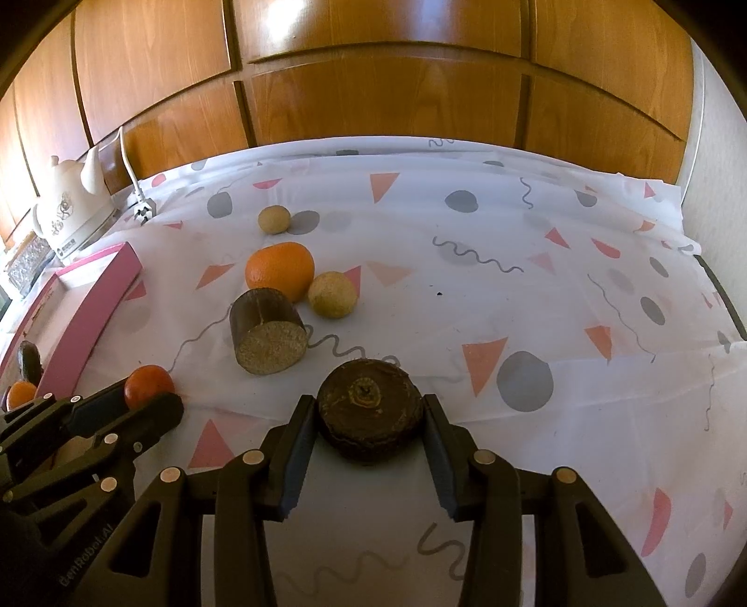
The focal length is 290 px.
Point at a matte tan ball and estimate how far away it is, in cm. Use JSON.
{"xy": [332, 294], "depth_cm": 14.7}
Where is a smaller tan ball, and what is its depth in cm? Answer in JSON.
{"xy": [274, 219], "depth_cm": 20.9}
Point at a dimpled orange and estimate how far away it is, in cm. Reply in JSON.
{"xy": [279, 270], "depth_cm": 14.7}
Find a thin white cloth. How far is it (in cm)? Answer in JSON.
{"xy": [467, 289], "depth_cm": 16.6}
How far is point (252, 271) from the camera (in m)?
0.15
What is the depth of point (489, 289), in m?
0.17
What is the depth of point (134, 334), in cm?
15.4
